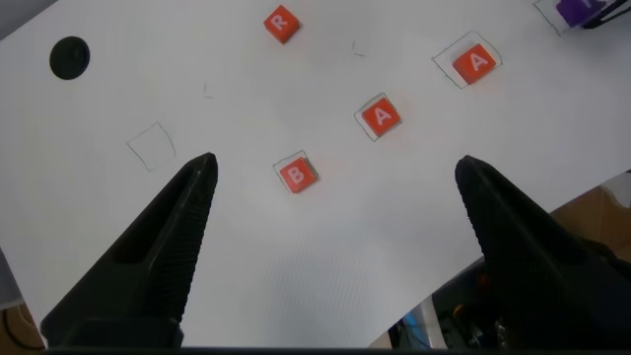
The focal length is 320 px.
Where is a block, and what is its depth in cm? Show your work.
Location: (474, 63)
Edge pixels: (465, 52), (483, 75)
Size in pixels = √((483 − 465)² + (75 − 52)²) = 29 px
Real size ≈ 3.2 cm
Distance from the camera = focal length × real size / size in pixels = 320 × 3.2 / 29 = 35.3 cm
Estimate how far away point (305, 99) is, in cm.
37.2
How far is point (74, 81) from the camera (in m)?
0.415
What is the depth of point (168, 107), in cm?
39.4
